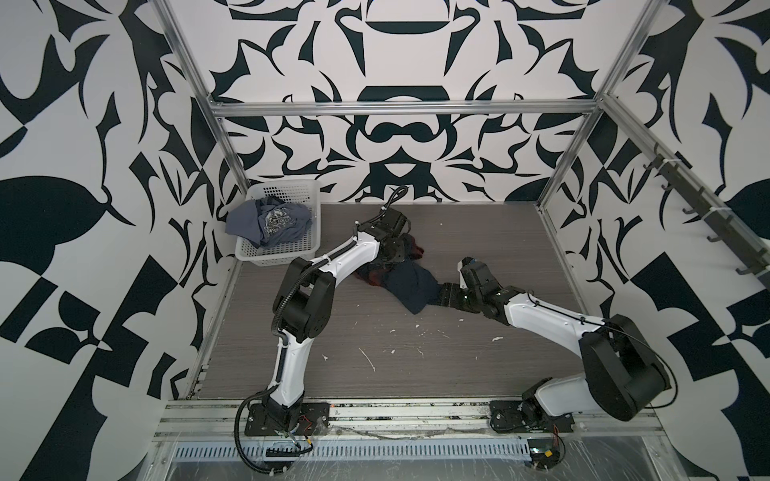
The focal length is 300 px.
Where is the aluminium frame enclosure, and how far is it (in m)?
(214, 109), 0.941 m
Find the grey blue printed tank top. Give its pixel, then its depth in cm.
(271, 222), 107.1 cm
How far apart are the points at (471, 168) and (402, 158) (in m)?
0.27
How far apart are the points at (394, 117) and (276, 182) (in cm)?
52.6
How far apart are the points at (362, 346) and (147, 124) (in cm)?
78.0
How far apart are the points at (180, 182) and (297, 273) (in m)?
0.54
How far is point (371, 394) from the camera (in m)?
0.79
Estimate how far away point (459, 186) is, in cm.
121.9
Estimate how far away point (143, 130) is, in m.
0.71
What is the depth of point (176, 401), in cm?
81.5
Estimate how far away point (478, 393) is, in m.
0.80
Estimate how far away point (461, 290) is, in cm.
82.1
